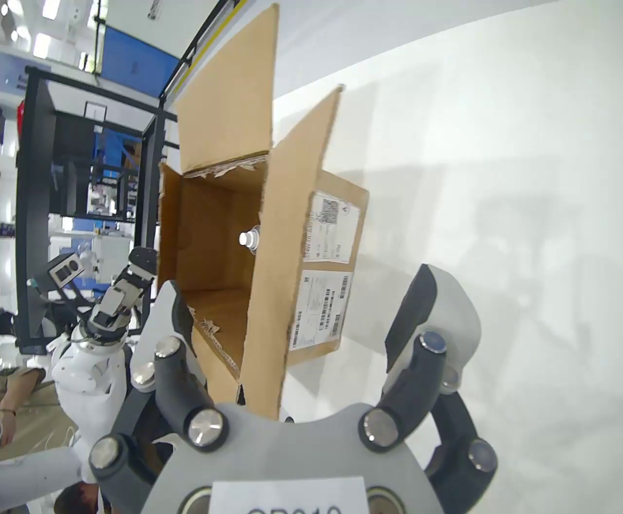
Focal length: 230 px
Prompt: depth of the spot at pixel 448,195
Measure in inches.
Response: 9.6 inches.

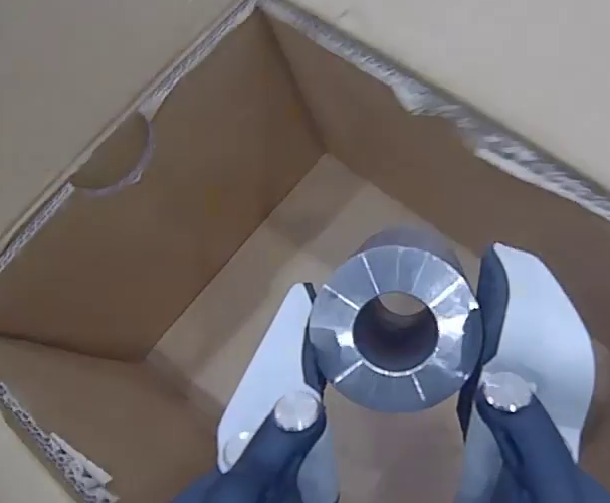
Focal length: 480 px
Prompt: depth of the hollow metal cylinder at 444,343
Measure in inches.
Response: 3.8 inches.

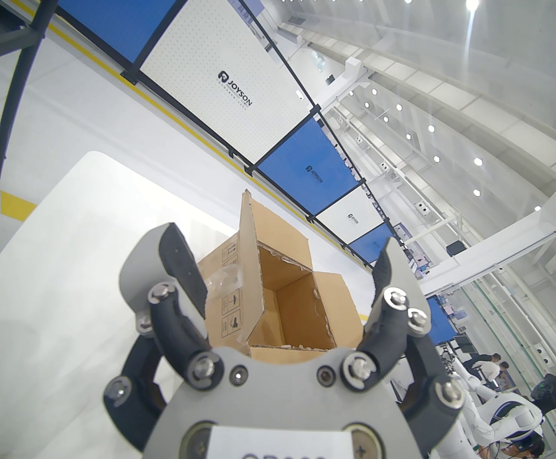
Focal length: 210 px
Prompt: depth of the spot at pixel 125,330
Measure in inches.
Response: 12.9 inches.

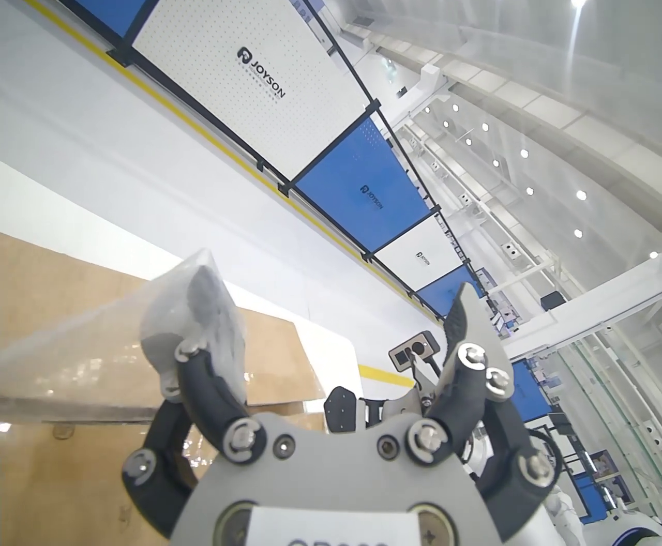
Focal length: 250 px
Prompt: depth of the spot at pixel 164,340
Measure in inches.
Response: 2.9 inches.

